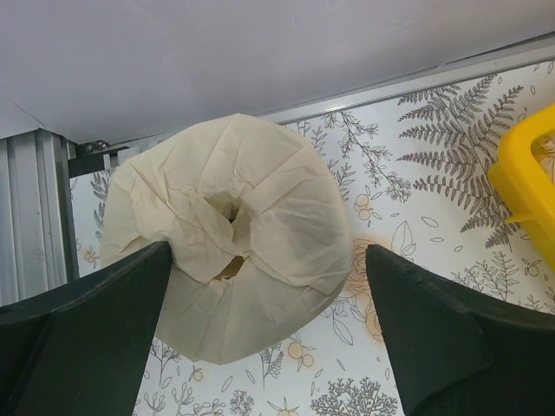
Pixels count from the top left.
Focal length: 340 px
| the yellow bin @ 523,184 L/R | right |
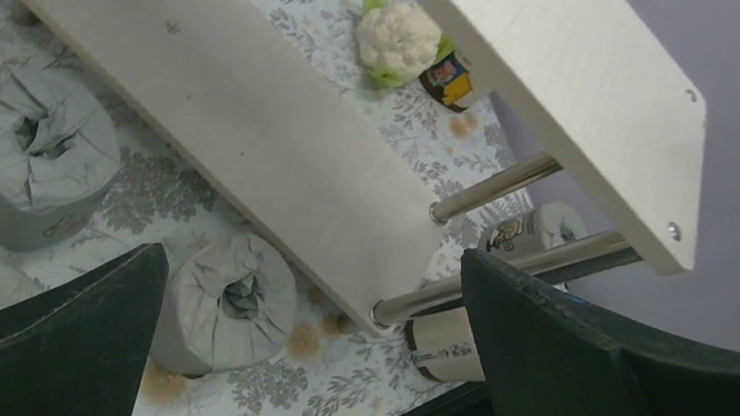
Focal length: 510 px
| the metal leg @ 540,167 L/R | right |
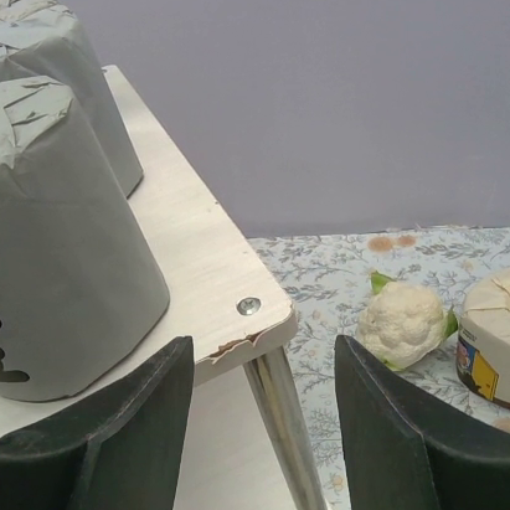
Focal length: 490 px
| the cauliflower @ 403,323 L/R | right |
